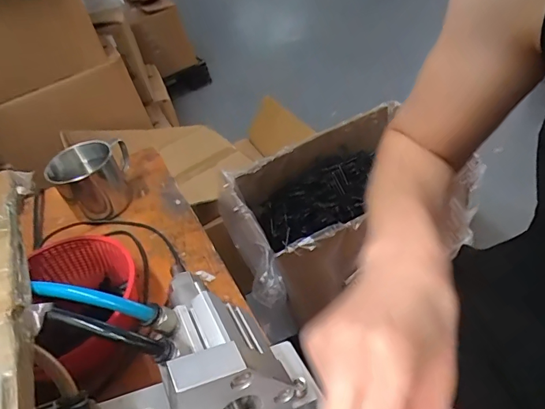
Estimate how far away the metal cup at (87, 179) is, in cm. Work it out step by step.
Edges: (45, 178), (126, 178)
Actual size: about 9.3 cm
Size in the image = 126 - 45 = 81 px
Focal length: about 440 px
Depth = focal length * actual size / size in the image = 440 * 9.3 / 81 = 50.5 cm
